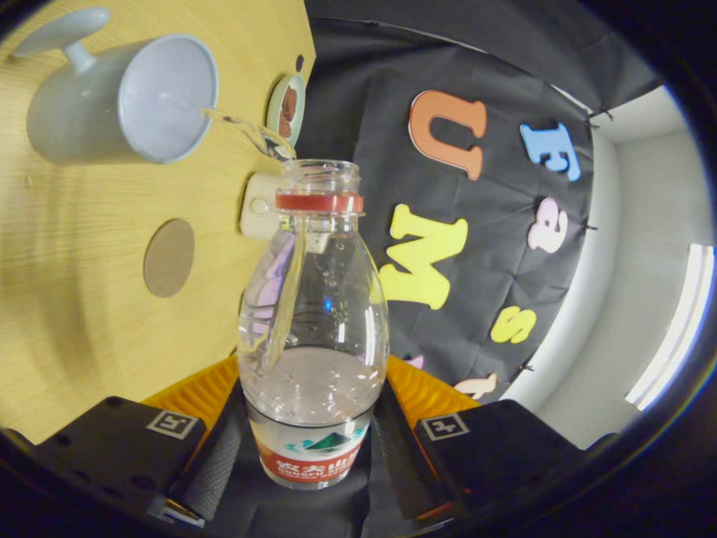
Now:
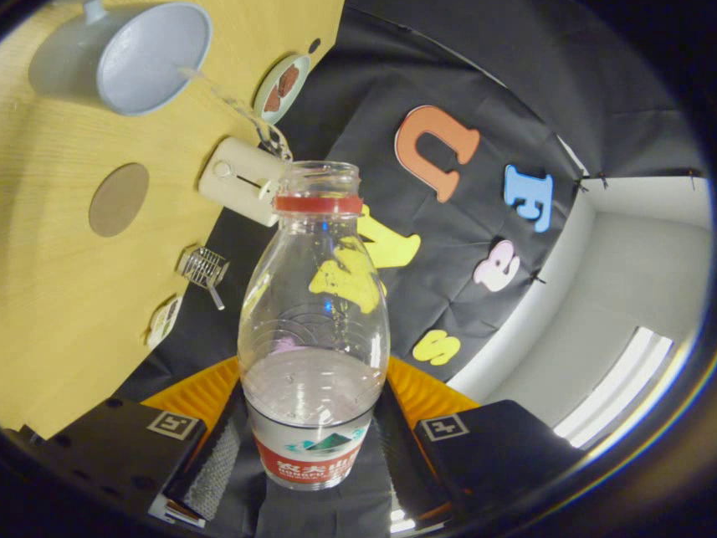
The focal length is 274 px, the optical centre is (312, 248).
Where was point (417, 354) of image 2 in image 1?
[495, 336]
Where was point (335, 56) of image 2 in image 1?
[324, 68]
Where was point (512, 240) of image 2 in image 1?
[553, 196]
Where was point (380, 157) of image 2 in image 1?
[401, 154]
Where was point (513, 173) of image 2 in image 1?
[528, 132]
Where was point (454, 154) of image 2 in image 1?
[469, 130]
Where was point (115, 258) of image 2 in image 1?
[183, 314]
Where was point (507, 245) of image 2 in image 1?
[550, 203]
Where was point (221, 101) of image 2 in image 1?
[235, 139]
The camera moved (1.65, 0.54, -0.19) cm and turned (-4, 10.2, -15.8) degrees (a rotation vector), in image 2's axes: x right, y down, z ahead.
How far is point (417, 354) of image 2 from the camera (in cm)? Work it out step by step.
In image 1: (495, 336)
Lens distortion: too large to triangulate
Depth by eye ≈ 110.6 cm
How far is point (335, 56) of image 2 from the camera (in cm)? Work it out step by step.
In image 1: (324, 68)
Lens distortion: too large to triangulate
Depth by eye ≈ 64.3 cm
